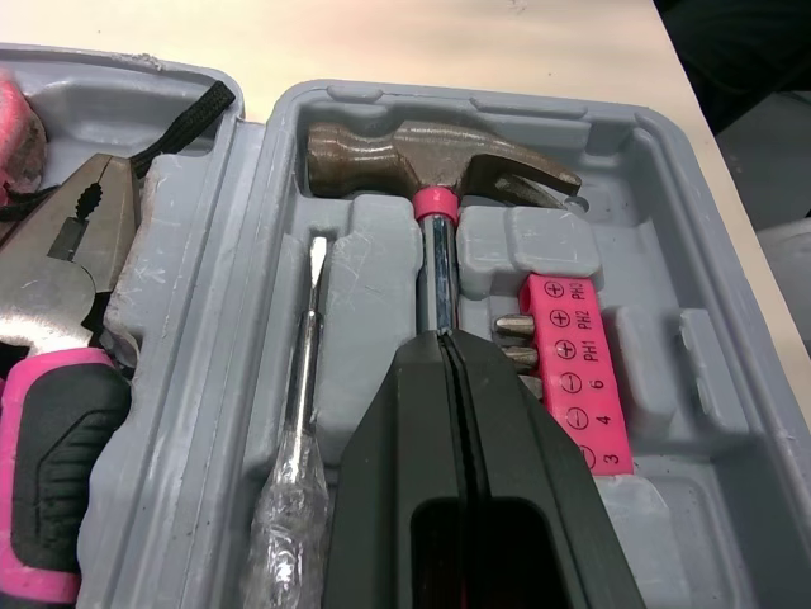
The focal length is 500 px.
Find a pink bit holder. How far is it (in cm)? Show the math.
Position in the image: (573, 369)
Edge pixels: (553, 277), (599, 475)
Span in the image = sqrt((599 - 553)^2 + (475 - 277)^2) = 203 px
Physical span: about 4.2 cm
Depth = focal length * physical span / span in the image = 500 * 4.2 / 203 = 10.3 cm
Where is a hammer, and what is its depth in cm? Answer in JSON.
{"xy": [418, 159], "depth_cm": 12.6}
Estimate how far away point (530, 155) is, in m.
0.13
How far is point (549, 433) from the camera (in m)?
0.07
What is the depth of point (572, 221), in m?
0.12
